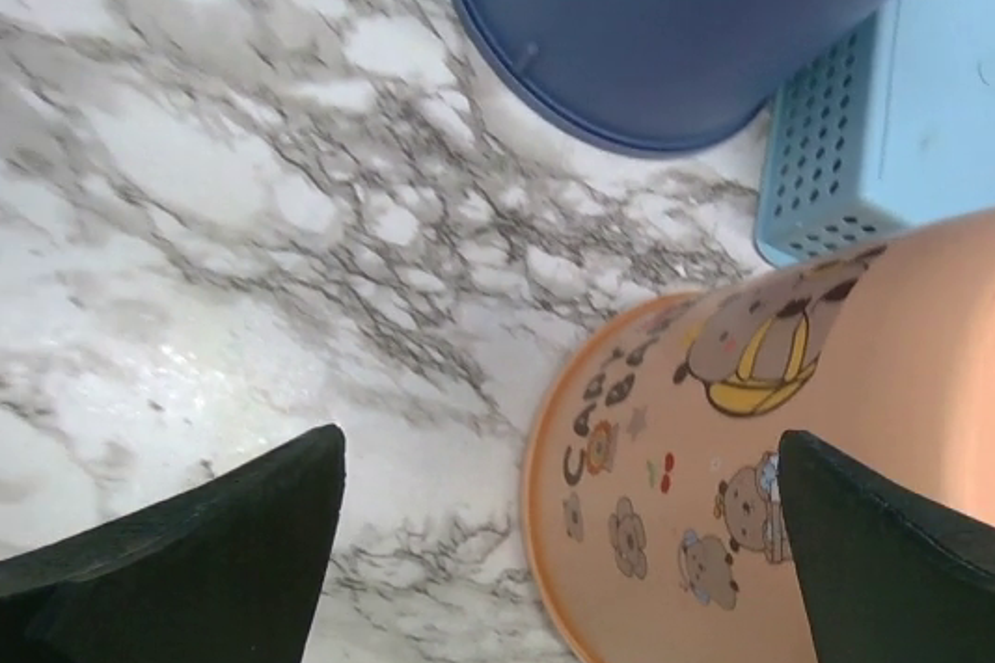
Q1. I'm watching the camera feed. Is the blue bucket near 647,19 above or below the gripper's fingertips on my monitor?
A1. Above

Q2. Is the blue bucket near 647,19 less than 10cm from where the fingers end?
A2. No

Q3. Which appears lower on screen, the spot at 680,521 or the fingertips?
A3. The spot at 680,521

